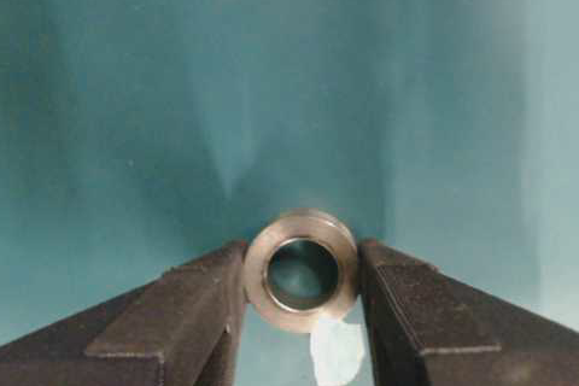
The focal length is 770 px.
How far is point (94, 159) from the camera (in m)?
0.151
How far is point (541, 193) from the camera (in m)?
0.150
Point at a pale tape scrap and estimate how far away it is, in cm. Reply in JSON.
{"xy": [335, 354], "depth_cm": 16.0}
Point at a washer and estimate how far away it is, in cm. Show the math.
Pixel: (303, 269)
Opposite edges: (300, 209), (300, 332)
Span in the image = 332 - 209 = 123 px
Physical span ≈ 2.6 cm
Depth = focal length × physical span / span in the image = 770 × 2.6 / 123 = 16.3 cm
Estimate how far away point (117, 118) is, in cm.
14.9
